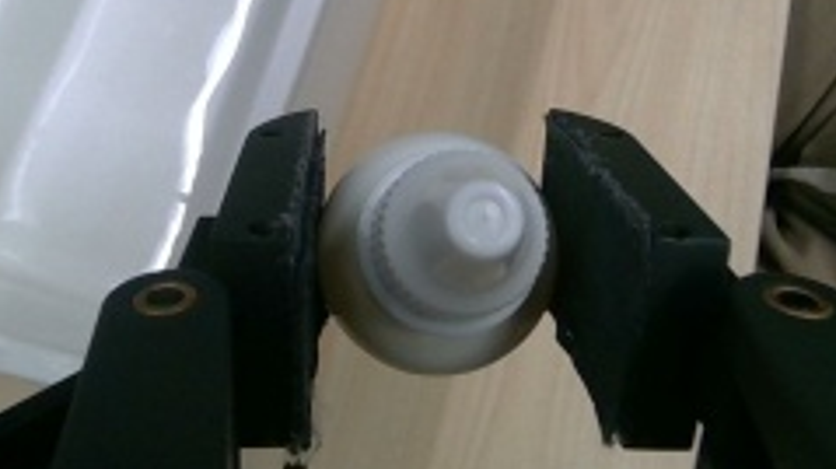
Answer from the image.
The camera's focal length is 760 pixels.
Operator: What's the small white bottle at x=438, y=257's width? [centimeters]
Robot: 2.7cm
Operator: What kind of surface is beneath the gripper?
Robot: It is a light-coloured surface with a wood grain.
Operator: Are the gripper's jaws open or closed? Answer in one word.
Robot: Open
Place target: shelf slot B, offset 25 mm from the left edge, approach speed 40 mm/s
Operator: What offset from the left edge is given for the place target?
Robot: 25 mm
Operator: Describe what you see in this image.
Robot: Two black gripper jaws are on either side of a round, pale bottle with a ridged cap and a narrow tip, seen from above. Below is a light wood-grain surface, with a shiny, whitish plastic-looking item at the upper left. Some dark, blurry things are visible at the right edge.
